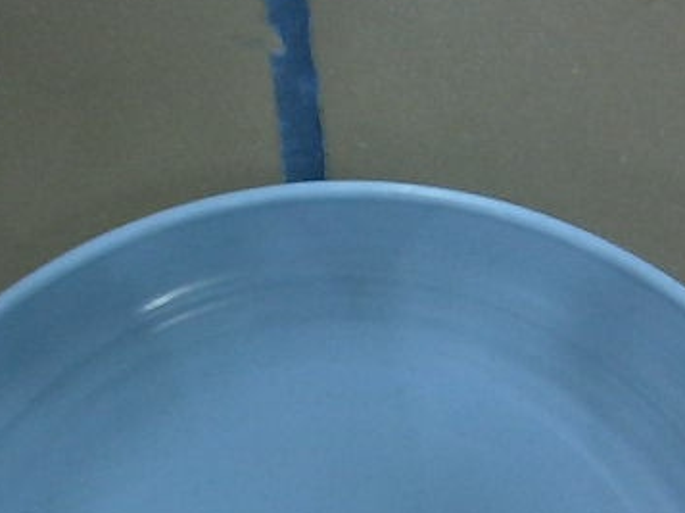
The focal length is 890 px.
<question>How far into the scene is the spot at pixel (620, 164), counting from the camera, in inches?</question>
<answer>It's roughly 8in from the lens.</answer>
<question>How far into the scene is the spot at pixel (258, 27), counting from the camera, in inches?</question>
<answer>It's roughly 8in from the lens.</answer>
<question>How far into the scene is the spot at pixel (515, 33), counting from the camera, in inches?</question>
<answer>It's roughly 8in from the lens.</answer>
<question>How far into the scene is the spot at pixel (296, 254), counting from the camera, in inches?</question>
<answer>It's roughly 7in from the lens.</answer>
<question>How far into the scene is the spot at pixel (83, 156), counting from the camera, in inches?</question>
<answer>It's roughly 7in from the lens.</answer>
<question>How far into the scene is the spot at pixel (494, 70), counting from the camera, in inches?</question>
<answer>It's roughly 8in from the lens.</answer>
